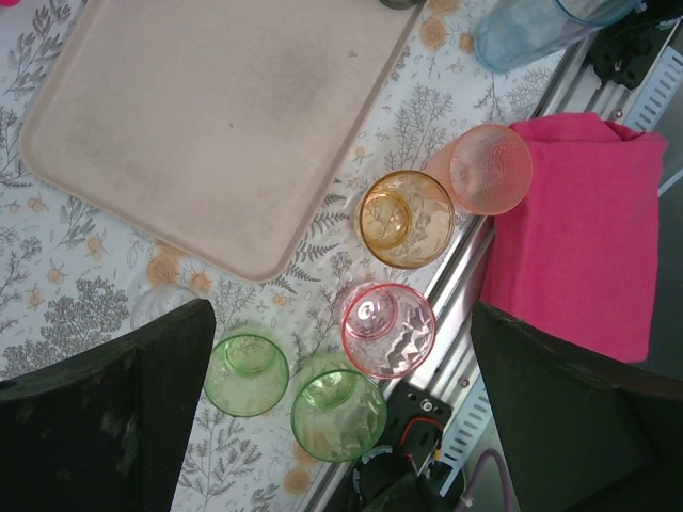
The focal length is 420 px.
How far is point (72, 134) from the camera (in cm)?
38.7
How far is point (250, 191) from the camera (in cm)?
41.6
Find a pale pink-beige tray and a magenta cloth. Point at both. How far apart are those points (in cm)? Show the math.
Pale pink-beige tray: pixel (203, 120), depth ≈ 40.4 cm
Magenta cloth: pixel (572, 269), depth ≈ 42.4 cm
Difference across the image ≈ 39.8 cm
Depth difference = 42.4 − 40.4 = 2.0 cm
Straight-line distance = √(difference across the image² + depth difference²) = √(39.8² + 2.0²) = 39.9 cm
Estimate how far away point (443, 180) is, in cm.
35.5
